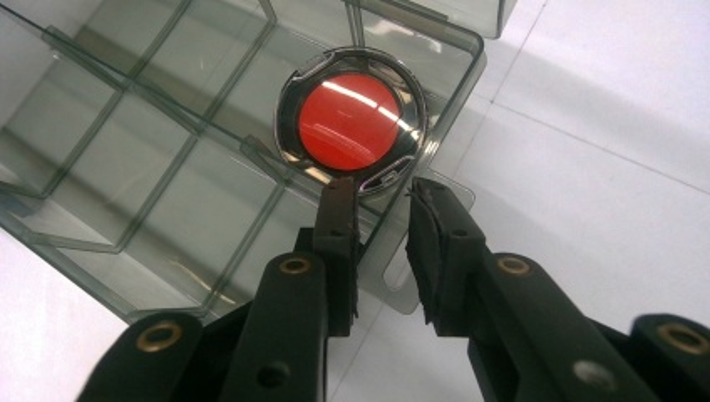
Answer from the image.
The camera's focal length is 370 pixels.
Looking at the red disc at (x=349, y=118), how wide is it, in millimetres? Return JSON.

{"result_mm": 39}

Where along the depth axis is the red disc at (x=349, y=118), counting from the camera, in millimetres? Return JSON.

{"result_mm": 143}

